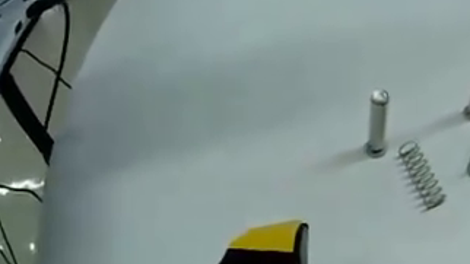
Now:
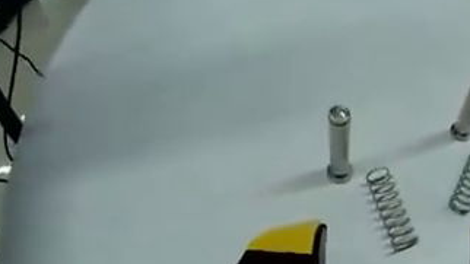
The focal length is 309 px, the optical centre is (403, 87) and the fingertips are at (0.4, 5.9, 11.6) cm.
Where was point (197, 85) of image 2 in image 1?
[224, 86]
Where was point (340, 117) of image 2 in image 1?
[382, 97]
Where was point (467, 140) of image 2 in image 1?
out of view
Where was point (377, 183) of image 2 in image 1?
[408, 154]
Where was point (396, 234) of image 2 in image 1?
[427, 194]
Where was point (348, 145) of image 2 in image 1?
[385, 123]
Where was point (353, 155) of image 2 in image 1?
[388, 132]
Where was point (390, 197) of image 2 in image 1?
[420, 165]
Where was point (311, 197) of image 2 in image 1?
[353, 170]
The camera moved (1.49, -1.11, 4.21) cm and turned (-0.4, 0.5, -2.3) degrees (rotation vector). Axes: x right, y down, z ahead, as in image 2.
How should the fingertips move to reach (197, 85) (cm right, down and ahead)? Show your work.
In image 1: (224, 86)
Lens distortion: too large to triangulate
Depth ≈ 22.6 cm
Right of the camera ≈ -17.9 cm
Down from the camera ≈ -0.2 cm
Offset = (right, down, depth) - fingertips = (-17.9, -0.2, 22.6) - (0.4, 5.9, 11.6) = (-18.3, -6.1, 11.0) cm
Between the fingers? no
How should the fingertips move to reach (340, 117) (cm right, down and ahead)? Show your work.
In image 1: (382, 97)
Lens distortion: small
With the camera's turn undone = (382, 97) rotated by (0.4, -0.5, 2.3) degrees = (379, 94)
Shift in x = 379 - 340 = 39 px
Pixels from centre = 379 - 403 = -24 px
Depth = (focal length × move right - pixels from centre × move ahead) / shift = (309 × 1.49 - (-24) × 4.21) / 39 = (460.41 - (-101.04)) / 39 = 561.45 / 39 = 14.4 cm
Right of the camera = (x - centre x) × depth / focal length = (340 - 403) × 14.4 / 309 = -2.9 cm
Down from the camera = (y - centre y) × depth / focal length = (117 - 87) × 14.4 / 309 = 1.4 cm
Offset = (right, down, depth) - fingertips = (-2.9, 1.4, 14.4) - (0.4, 5.9, 11.6) = (-3.3, -4.5, 2.8) cm
Between the fingers? no
